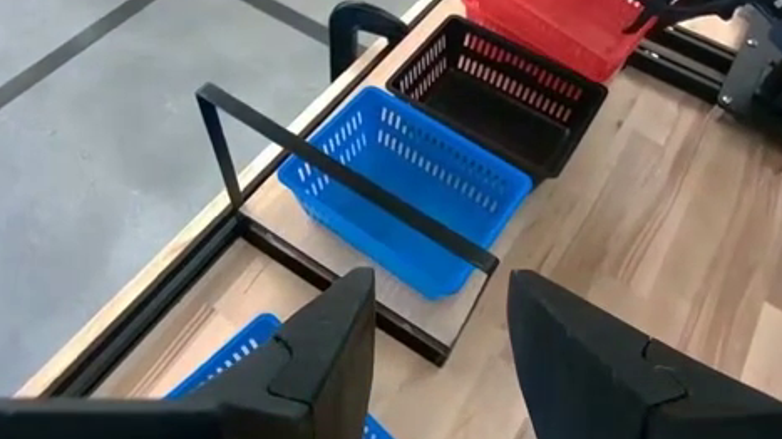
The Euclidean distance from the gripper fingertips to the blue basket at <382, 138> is 36.3 cm.
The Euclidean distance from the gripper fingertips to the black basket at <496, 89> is 43.5 cm.
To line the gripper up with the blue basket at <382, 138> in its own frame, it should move 2.8 cm left and 5.3 cm down.
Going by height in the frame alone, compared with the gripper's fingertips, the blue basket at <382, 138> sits higher.
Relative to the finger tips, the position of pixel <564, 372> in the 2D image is lower.
